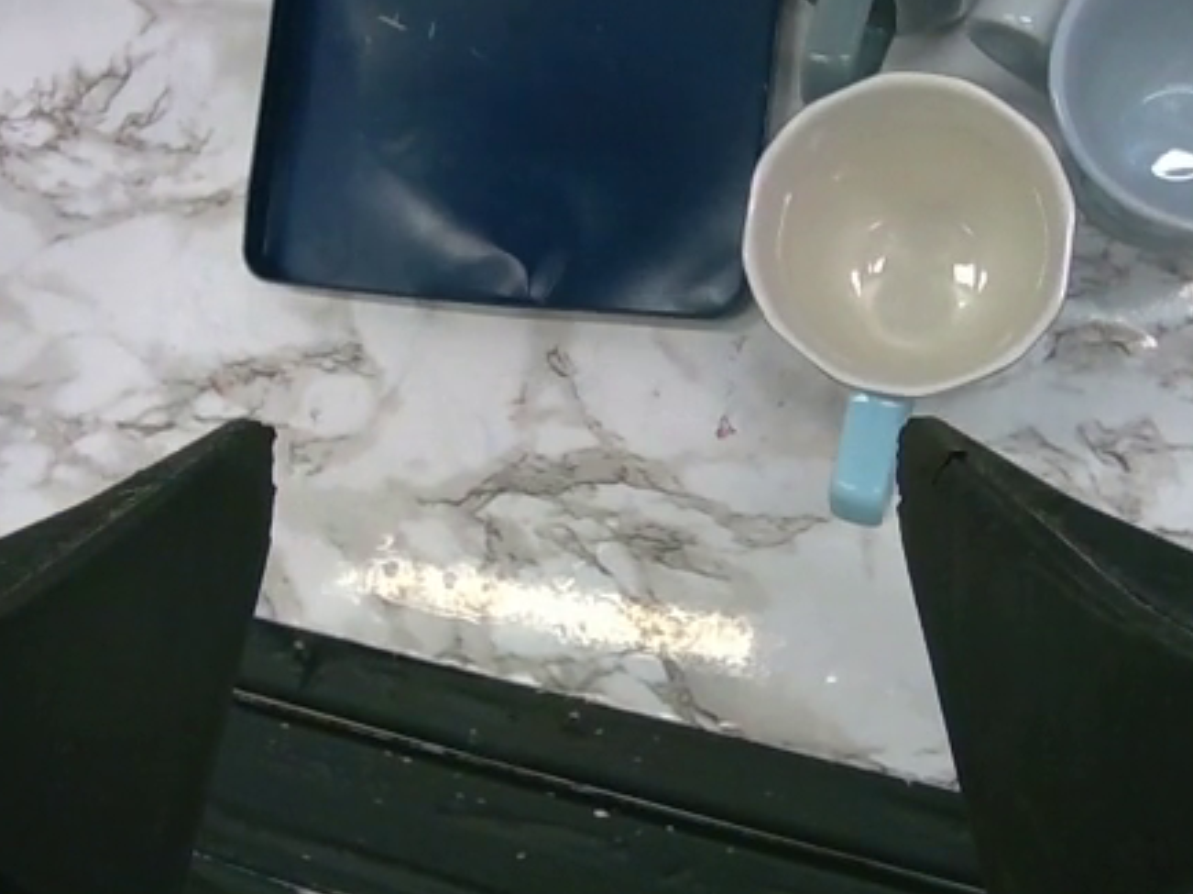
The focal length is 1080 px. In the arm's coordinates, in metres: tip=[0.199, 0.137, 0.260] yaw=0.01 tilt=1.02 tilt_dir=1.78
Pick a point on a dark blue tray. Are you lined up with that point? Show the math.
Dark blue tray: at (518, 75)
Where the gripper would land if lowered vertically: (818, 438)
Gap right in the picture ~ -0.113 m
Gap up in the picture ~ 0.143 m
Picture right, in the arm's axes = (cos(yaw), sin(yaw)) = (cos(0.01), sin(0.01)) = (1.000, 0.010)
Picture up, in the arm's axes = (-sin(yaw), cos(yaw)) = (-0.010, 1.000)
Move = gap right * picture right + gap up * picture up = -0.113 * (1.000, 0.010) + 0.143 * (-0.010, 1.000) = (-0.114, 0.142) m
Target = tip + move = (0.199, 0.137) + (-0.114, 0.142) = (0.085, 0.279) m
Length of the move = sqrt((-0.114)**2 + 0.142**2) = 0.182 m
Lined up (within 0.02 m)? 0.182 >= 0.02, so no
